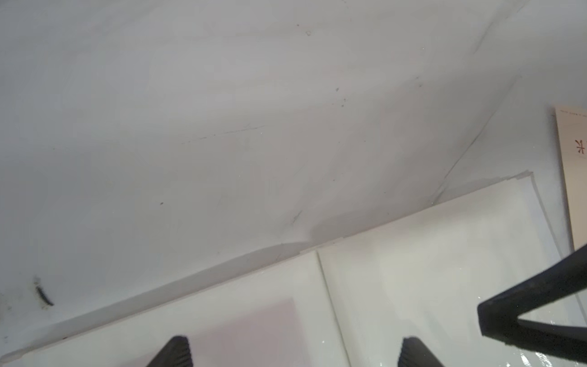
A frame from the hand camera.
lens-to-spot at pixel 535,76 distance (millimeters): 293
lens-to-spot at pixel 235,49 distance (millimeters): 242
lens-to-spot at pixel 33,300 distance (millimeters): 188
lens-to-spot at pixel 279,203 distance (millimeters): 223
lens-to-spot at pixel 292,267 distance (millimeters): 205
